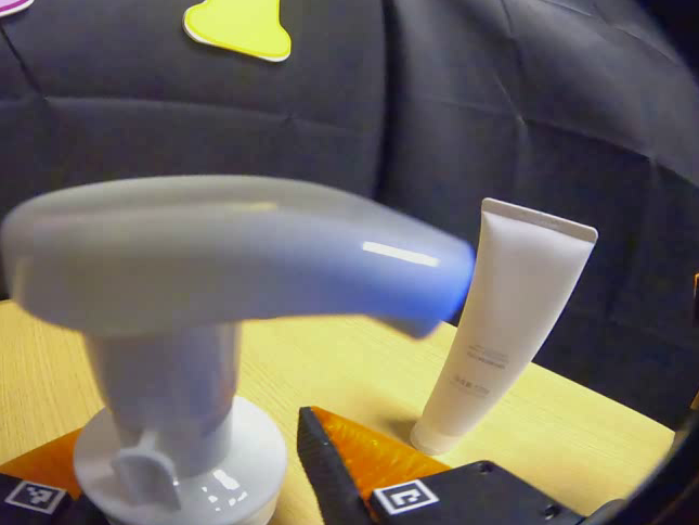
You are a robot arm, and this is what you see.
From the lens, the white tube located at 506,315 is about 161 millimetres away.
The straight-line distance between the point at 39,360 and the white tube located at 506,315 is 333 millimetres.
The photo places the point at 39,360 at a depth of 193 millimetres.
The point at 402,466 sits 91 millimetres from the camera.
